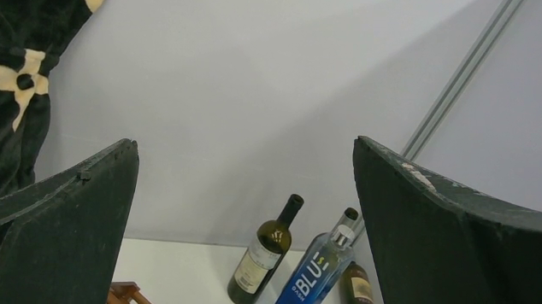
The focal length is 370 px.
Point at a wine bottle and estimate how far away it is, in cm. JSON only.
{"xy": [269, 244], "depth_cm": 74.4}
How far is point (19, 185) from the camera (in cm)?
53.0
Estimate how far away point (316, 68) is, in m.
0.787
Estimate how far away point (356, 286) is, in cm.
89.9
